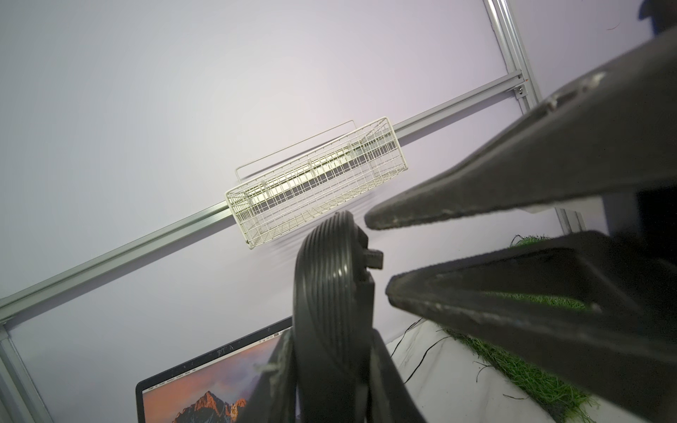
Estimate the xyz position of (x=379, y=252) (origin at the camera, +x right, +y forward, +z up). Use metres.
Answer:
(0.018, 0.091, -0.016)

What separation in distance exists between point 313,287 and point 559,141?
63 mm

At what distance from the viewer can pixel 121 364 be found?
45.9 centimetres

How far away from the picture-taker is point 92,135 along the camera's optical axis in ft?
1.455

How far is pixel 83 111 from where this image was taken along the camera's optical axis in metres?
0.441

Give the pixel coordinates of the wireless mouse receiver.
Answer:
(373, 259)

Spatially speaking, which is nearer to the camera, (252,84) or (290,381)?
(290,381)

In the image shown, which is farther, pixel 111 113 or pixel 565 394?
pixel 111 113

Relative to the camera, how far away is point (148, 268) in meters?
0.466

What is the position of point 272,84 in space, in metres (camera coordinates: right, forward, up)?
(-0.127, 0.490, 0.241)

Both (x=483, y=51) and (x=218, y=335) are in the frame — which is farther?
(x=483, y=51)

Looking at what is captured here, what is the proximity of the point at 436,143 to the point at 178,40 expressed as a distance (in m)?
0.577

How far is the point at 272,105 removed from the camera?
19.29 inches

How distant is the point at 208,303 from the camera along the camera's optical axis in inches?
19.04

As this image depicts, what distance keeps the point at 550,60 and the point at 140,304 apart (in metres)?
0.980

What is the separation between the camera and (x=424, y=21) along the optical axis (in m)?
0.550

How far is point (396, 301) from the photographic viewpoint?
0.084 metres

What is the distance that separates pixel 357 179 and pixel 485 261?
437 mm
